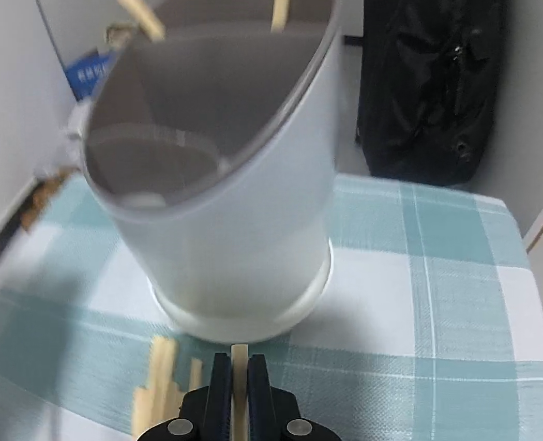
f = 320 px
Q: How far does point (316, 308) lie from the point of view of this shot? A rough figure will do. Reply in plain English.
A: Its depth is about 18 cm.
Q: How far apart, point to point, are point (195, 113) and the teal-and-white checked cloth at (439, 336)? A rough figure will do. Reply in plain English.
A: I'd say 19 cm.
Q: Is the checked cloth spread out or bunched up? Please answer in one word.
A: Spread
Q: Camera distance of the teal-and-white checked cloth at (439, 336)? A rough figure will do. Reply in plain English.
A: Looks like 16 cm.
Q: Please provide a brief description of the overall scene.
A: A white container with a slanted opening stands on a teal-and-white checked cloth, with slender pale sticks in its opening and more in the foreground. The black fingers of a gripper hold one such stick at the bottom of the view. A black, fabric-like item and a blurred blue object are visible in the background.
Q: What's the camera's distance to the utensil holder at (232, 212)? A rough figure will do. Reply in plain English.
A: About 12 cm.
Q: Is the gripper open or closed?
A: The gripper is closed around a thin, pale stick.
